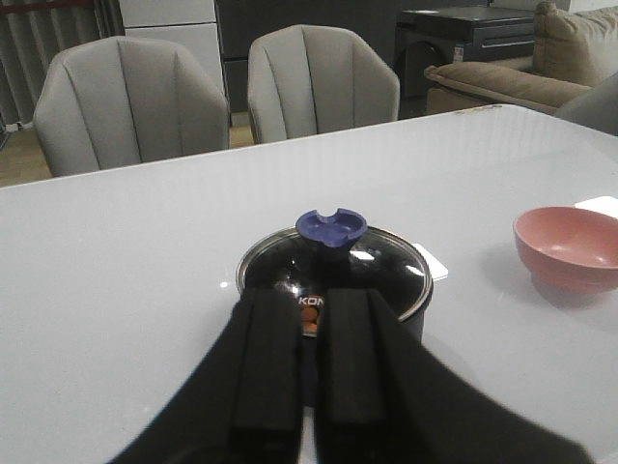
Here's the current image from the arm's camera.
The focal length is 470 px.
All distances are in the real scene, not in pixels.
How far would I have to move to get from the spot at pixel (79, 347) to the spot at pixel (127, 224) in a straight line?
Answer:
25.5 cm
How far would I have to move to get from the spot at pixel (266, 76) to the spot at pixel (457, 418) in a straight line?
Answer:
136.3 cm
How far would I have to move to get from the spot at pixel (435, 383) to the spot at pixel (452, 61) in a straight line?
Answer:
222.5 cm
